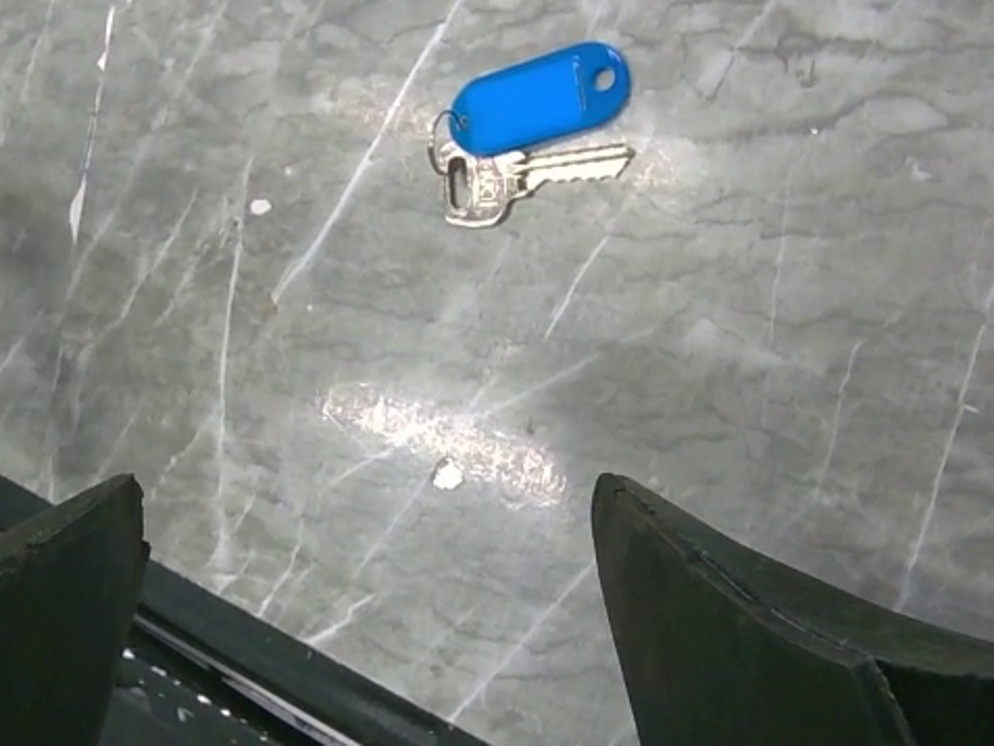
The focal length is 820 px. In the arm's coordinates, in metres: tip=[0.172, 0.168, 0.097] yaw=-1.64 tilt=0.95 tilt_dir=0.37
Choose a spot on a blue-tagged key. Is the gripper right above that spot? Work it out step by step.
Blue-tagged key: pixel (534, 117)
Spot straight below the gripper: (543, 447)
Offset right in the picture ≈ -0.001 m
Offset up in the picture ≈ 0.088 m
Picture right, in the arm's axes = (cos(yaw), sin(yaw)) = (cos(-1.64), sin(-1.64)) = (-0.069, -0.998)
Picture up, in the arm's axes = (-sin(yaw), cos(yaw)) = (0.998, -0.069)
Move = offset right × picture right + offset up × picture up = -0.001 × (-0.069, -0.998) + 0.088 × (0.998, -0.069) = (0.088, -0.005) m
Goal = tip + move = (0.172, 0.168) + (0.088, -0.005) = (0.260, 0.163) m
Distance to move = √(0.088² + (-0.005)²) = 0.088 m
Lined up (within 0.02 m)? 0.088 ≥ 0.02, so no
